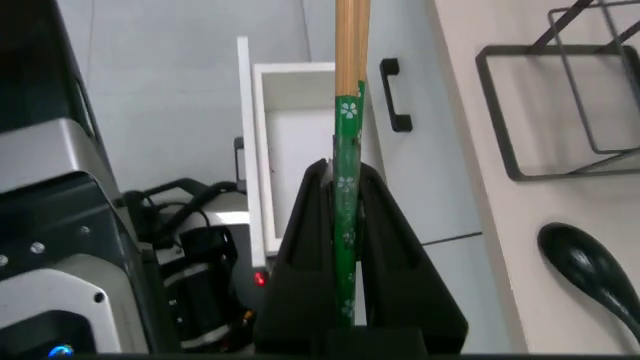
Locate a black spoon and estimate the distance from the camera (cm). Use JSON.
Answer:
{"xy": [590, 270], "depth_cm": 21.7}

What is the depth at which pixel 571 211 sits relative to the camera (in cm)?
25.3

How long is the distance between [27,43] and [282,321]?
33.1 cm

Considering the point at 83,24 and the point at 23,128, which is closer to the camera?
the point at 23,128

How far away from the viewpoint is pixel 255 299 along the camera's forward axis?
28.24 inches

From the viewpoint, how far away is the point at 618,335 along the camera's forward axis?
0.230 m

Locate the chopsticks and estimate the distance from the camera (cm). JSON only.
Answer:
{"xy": [350, 50], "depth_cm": 9.1}

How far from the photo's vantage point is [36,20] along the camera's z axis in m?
0.265

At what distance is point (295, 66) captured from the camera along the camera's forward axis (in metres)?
0.574

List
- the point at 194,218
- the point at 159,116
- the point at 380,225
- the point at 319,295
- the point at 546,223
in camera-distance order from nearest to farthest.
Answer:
the point at 319,295, the point at 380,225, the point at 546,223, the point at 194,218, the point at 159,116

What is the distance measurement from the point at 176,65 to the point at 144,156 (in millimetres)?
334

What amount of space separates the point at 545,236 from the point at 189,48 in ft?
3.871

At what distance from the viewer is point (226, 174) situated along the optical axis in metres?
1.002

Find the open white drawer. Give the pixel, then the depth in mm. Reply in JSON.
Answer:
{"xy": [300, 130], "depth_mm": 688}

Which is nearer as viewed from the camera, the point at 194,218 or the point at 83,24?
the point at 194,218

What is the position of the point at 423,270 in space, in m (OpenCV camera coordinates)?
(0.026, 0.022, 0.078)

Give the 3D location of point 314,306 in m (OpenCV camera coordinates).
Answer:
(-0.001, 0.027, 0.070)

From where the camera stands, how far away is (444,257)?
334mm

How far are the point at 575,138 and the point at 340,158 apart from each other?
0.274 meters

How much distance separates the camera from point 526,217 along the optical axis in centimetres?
24.6
